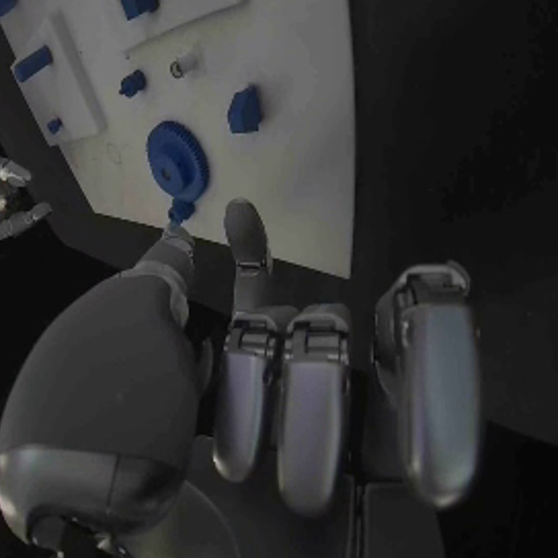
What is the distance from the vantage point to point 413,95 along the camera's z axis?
0.129m

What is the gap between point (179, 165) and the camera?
0.205m

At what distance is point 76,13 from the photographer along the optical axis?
0.151 meters

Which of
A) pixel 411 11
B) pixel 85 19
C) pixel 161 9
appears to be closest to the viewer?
pixel 411 11

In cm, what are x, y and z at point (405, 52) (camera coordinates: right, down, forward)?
(6.7, -8.7, 11.7)

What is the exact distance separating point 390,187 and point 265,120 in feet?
0.279

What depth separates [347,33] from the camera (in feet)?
0.388

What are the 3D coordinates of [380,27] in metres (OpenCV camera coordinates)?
(0.055, -0.095, 0.114)

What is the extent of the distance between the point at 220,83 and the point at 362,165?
0.099 m

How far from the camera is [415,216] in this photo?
0.172 metres

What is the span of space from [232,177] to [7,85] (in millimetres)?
417

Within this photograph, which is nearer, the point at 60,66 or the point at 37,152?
the point at 60,66

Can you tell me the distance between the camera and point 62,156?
1.031ft

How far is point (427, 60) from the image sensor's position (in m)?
0.115

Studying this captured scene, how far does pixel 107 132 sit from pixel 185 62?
14.9cm

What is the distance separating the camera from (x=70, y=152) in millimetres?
293

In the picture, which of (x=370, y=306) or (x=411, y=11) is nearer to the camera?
(x=411, y=11)

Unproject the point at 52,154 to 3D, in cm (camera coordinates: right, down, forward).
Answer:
(-34.5, -16.3, 32.4)

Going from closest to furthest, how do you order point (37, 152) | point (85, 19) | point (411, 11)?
point (411, 11) < point (85, 19) < point (37, 152)

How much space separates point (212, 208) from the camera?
0.819 ft

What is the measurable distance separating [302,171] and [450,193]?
94 millimetres

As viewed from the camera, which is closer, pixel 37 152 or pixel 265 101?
pixel 265 101

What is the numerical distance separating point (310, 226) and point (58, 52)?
0.854 feet
